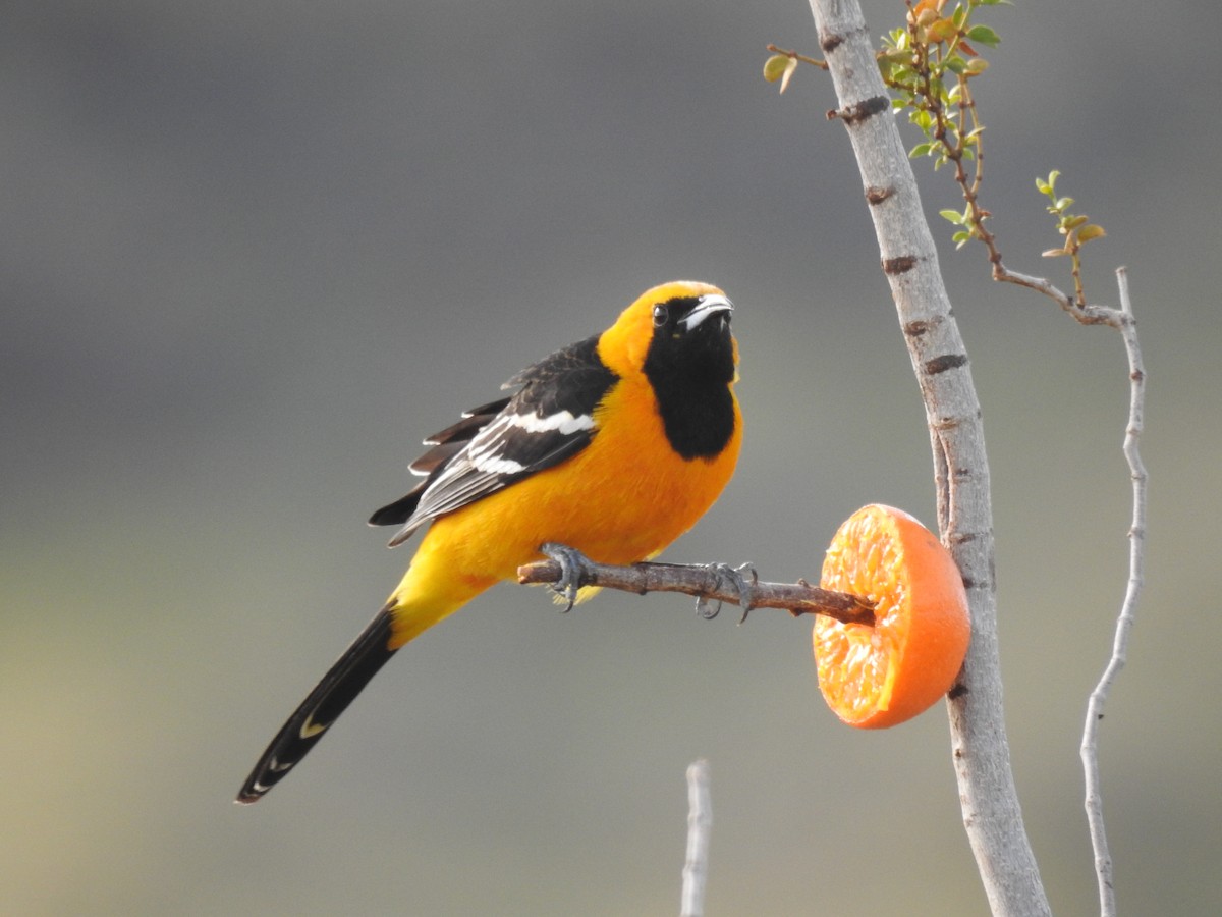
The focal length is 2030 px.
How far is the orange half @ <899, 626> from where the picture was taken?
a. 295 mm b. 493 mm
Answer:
b.
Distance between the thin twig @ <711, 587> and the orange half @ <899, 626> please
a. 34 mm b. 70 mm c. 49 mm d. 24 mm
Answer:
c.
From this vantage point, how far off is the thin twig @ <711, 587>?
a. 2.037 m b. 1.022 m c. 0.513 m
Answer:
c.
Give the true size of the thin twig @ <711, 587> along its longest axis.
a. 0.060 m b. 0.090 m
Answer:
b.
